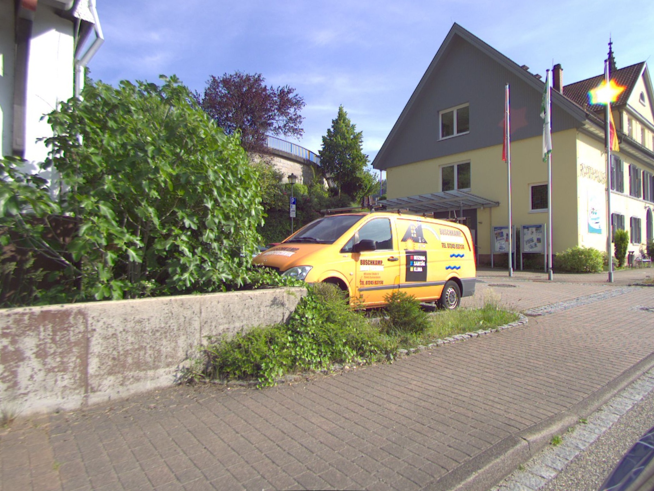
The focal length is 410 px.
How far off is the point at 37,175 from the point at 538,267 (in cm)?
2070

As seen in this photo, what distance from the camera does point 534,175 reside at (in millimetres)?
20716

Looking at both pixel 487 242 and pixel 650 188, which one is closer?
pixel 487 242

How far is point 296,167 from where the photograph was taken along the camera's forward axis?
3632cm

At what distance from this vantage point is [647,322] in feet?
24.5

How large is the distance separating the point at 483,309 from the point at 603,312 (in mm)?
2708

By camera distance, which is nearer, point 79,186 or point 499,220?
point 79,186

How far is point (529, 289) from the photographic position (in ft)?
40.3

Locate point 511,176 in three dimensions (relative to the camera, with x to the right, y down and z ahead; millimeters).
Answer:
(9849, -3555, 21684)

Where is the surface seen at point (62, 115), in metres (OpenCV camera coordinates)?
(-2.82, -1.33, 4.30)

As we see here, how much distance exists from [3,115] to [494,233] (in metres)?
20.7

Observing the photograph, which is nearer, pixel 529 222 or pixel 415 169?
pixel 529 222

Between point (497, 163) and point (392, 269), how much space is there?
17990 mm

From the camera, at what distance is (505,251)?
68.7ft

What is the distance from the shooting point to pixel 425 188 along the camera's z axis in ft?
85.1

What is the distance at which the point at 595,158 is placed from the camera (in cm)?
2063

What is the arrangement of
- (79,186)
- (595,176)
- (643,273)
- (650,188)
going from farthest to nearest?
1. (650,188)
2. (595,176)
3. (643,273)
4. (79,186)

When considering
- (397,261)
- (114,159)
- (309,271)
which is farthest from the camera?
(397,261)

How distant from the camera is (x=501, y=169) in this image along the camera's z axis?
22.1 m

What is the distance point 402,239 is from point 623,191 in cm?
2276

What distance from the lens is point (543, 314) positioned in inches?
321

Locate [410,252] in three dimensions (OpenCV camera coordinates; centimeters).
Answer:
(151, 12, 737)

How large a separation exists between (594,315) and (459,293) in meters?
2.68
